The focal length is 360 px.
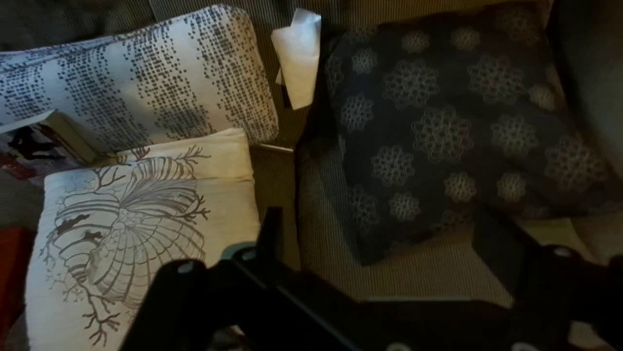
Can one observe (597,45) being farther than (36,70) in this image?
Yes

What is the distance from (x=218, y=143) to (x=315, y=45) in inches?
11.00

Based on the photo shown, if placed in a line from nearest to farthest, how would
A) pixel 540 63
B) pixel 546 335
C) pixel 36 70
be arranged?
pixel 546 335
pixel 36 70
pixel 540 63

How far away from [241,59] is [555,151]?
558 millimetres

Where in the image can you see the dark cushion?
[443,132]

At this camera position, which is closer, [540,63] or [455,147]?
[455,147]

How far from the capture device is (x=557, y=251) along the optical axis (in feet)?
0.381

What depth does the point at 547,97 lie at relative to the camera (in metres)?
0.645

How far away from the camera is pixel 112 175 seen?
0.665 m

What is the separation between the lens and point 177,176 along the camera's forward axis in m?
0.667

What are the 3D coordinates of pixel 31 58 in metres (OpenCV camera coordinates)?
(-0.514, -0.219, 0.650)

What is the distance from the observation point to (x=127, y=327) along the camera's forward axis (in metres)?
0.566

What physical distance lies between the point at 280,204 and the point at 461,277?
397 mm

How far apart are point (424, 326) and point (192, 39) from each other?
0.624 m

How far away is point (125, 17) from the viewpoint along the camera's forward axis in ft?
2.370

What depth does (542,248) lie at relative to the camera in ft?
0.391

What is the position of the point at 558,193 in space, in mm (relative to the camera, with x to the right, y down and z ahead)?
(417, 25, 610)

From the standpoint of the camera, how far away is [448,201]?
0.617 meters
